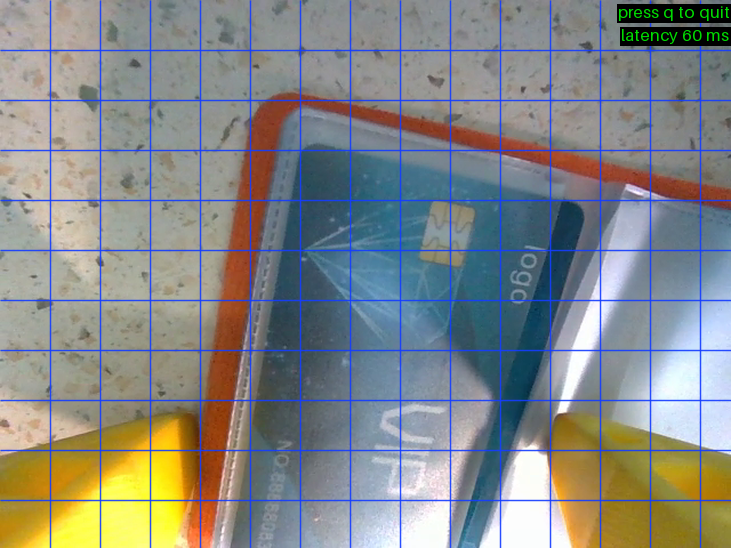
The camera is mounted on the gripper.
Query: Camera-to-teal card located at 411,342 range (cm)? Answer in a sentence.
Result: The range from the camera to the teal card located at 411,342 is 8.3 centimetres.
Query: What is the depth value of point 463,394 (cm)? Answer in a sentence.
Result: In this image, the depth of point 463,394 is roughly 8.5 centimetres.
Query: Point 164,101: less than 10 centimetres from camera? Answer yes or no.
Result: yes
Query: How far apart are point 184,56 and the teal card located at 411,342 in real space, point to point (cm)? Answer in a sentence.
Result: The vector from point 184,56 to the teal card located at 411,342 has a length of 6.7 centimetres.
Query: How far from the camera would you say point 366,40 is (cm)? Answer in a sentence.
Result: Judging by eye, point 366,40 is 8.2 centimetres from the camera.
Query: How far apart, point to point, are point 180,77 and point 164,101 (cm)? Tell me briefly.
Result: The 3D distance between point 180,77 and point 164,101 comes to 0.5 centimetres.
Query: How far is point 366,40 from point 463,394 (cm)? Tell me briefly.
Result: distance from point 366,40 to point 463,394 is roughly 6.9 centimetres
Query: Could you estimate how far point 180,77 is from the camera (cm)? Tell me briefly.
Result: Looking through the camera, point 180,77 is about 8.0 centimetres away.
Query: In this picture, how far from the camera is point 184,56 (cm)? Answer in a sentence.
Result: The estimated depth of point 184,56 from the camera is 8.0 centimetres.
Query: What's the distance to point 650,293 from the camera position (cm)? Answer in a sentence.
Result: From where the picture was taken, point 650,293 is about 8.5 centimetres away.
